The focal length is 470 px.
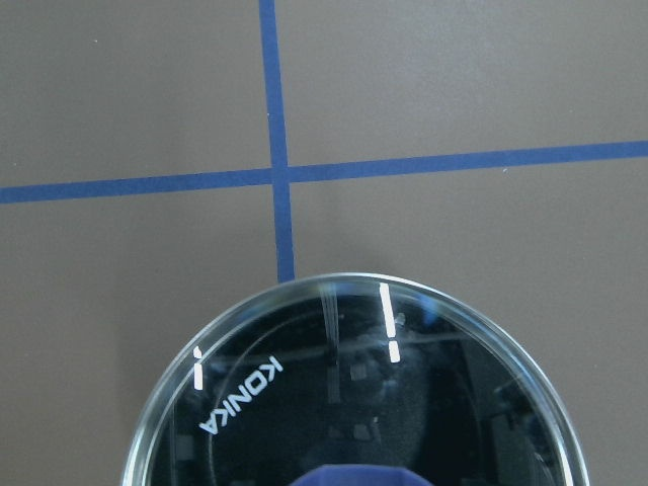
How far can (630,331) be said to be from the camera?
0.884 feet

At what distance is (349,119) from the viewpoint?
0.287m

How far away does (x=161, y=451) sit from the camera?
20.4 cm

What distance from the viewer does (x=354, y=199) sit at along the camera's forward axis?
0.280 meters

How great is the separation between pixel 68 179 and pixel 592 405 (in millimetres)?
333

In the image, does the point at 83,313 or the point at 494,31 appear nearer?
the point at 83,313

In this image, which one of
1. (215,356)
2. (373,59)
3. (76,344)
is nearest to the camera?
(215,356)

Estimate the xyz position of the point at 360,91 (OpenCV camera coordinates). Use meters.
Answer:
(0.023, -0.094, 0.289)

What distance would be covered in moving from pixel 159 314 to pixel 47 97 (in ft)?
0.503

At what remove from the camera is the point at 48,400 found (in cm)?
26.6

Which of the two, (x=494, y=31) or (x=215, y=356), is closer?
(x=215, y=356)

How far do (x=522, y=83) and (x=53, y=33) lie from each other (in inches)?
11.66

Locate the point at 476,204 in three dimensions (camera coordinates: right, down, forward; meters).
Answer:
(0.091, -0.024, 0.280)

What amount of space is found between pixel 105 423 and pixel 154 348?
4.9 centimetres

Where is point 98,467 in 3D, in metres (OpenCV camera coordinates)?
(-0.126, 0.124, 0.261)

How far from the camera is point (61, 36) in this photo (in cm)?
29.6

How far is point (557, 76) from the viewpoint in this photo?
29.0cm

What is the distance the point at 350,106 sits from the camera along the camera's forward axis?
0.945 feet

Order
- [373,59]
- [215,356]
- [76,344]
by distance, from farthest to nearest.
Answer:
[373,59] > [76,344] > [215,356]

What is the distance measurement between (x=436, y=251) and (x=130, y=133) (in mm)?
199

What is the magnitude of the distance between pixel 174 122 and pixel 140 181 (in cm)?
4.2

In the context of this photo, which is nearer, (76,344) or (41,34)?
(76,344)

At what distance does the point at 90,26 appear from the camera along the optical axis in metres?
0.296
